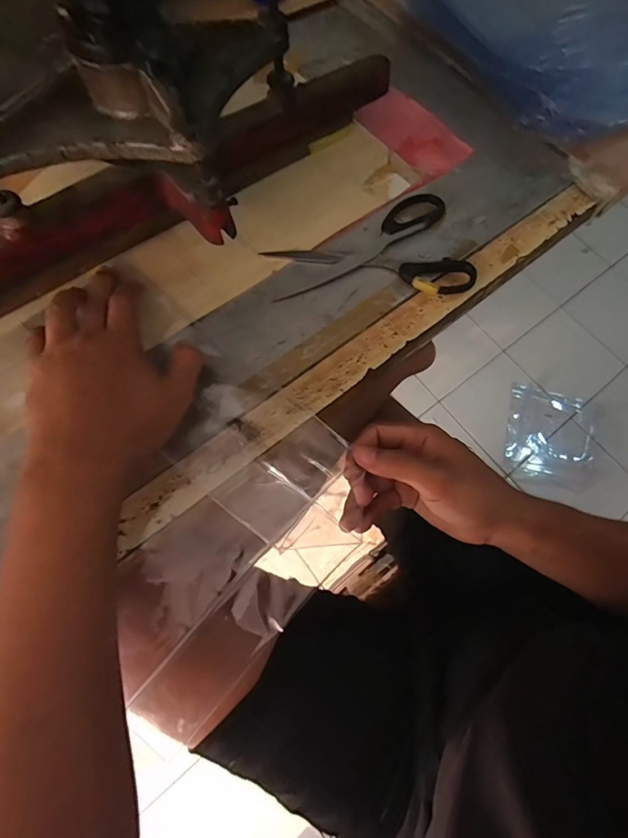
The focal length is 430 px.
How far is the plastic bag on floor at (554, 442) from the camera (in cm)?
132.3
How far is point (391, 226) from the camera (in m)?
0.40
